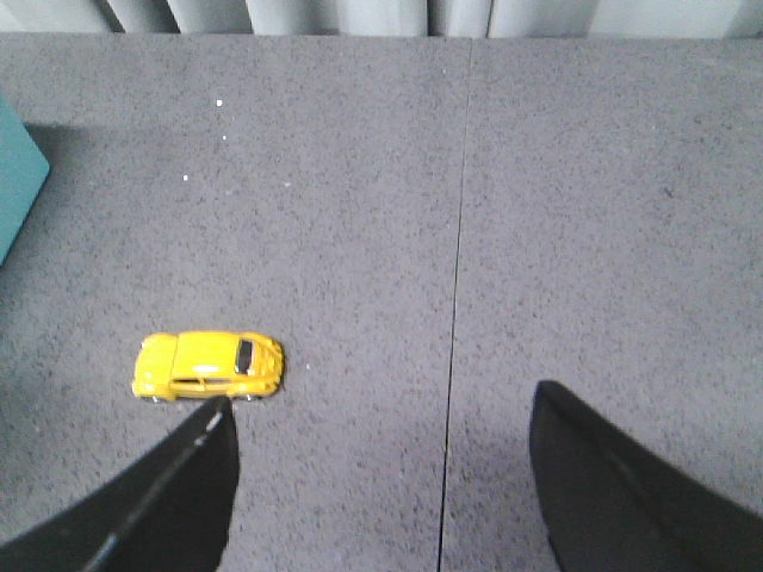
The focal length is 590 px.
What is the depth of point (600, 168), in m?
0.505
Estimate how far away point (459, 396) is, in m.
0.414
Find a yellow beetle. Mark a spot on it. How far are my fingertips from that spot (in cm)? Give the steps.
Where the fingertips would meet: at (393, 433), depth ≈ 11.7 cm
Yellow beetle: at (209, 366), depth ≈ 40.2 cm
Forward = object depth - fingertip depth = 40.2 - 11.7 = 28.5 cm
Right of the fingertips ≈ -11.8 cm
Down from the fingertips ≈ 3.2 cm
Distance = sqrt(forward^2 + right^2 + down^2) = sqrt(28.5^2 + (-11.8)^2 + 3.2^2) = 31.0 cm
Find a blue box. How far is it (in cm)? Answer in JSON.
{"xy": [18, 191], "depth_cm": 50.4}
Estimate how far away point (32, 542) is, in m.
0.068
